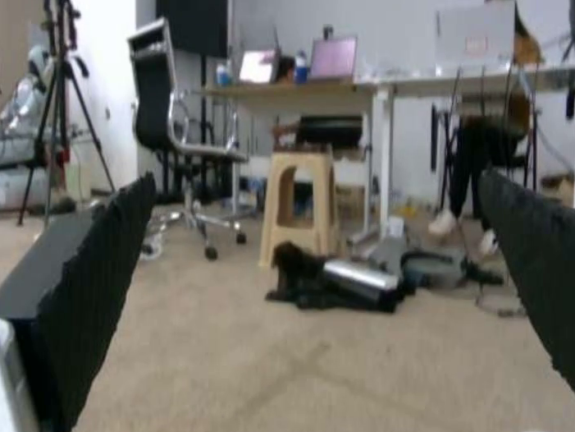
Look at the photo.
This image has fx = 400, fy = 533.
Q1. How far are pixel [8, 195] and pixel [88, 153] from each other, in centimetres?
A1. About 93.7 cm, straight-line.

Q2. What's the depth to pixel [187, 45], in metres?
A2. The camera is 3.946 m from pixel [187, 45].

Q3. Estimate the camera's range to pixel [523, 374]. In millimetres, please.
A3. 1135 mm.

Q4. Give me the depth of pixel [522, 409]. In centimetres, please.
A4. Roughly 98.6 cm.

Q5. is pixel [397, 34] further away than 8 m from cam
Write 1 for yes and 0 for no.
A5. 0

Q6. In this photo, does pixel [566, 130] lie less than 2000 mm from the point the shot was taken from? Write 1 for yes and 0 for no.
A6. 0

